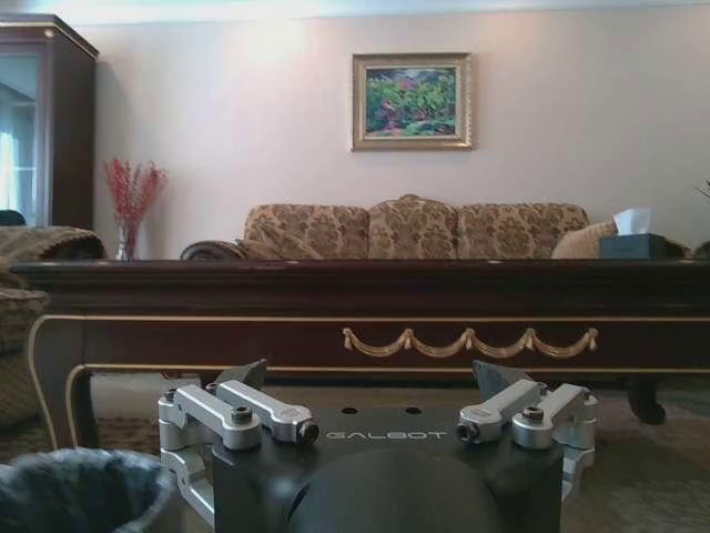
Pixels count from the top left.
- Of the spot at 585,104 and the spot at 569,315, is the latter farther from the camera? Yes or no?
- No
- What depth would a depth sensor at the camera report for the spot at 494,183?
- 9.4 feet
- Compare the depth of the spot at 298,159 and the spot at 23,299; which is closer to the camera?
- The spot at 23,299
